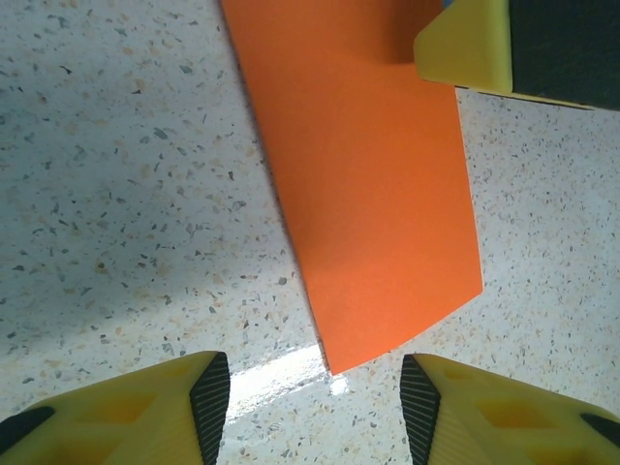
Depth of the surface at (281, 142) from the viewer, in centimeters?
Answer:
15.6 centimeters
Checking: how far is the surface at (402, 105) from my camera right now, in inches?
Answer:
7.1 inches
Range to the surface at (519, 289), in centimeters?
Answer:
22.5 centimeters
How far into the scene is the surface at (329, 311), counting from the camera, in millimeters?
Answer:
169 millimeters
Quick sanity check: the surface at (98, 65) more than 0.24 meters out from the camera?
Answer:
no
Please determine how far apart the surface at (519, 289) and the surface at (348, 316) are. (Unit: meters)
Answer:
0.121 meters
